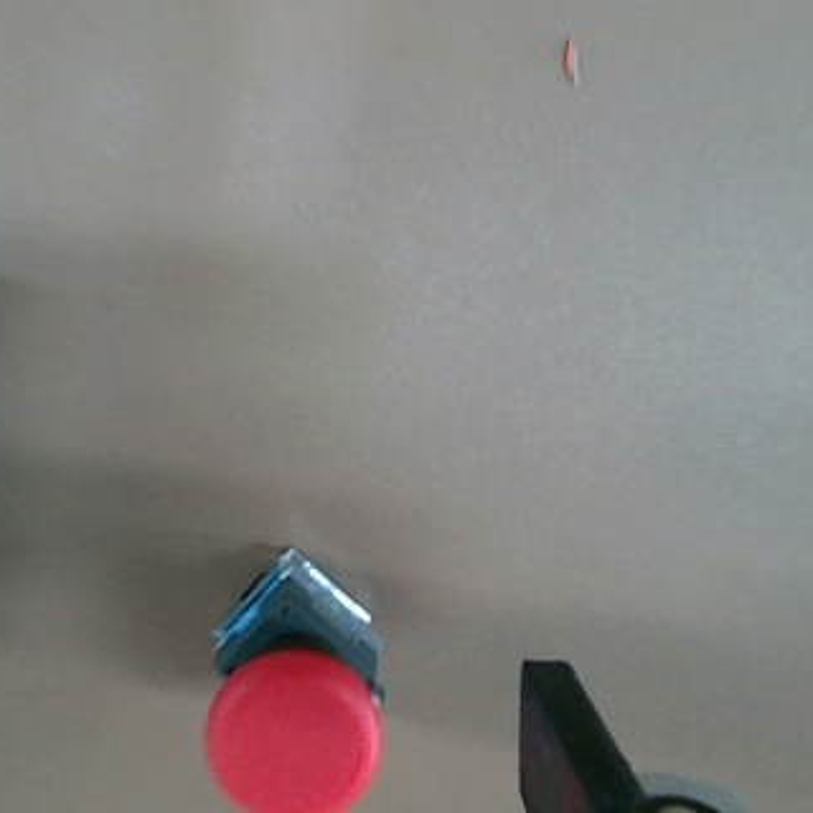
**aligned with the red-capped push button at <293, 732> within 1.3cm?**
no

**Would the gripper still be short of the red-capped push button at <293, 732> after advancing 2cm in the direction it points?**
yes

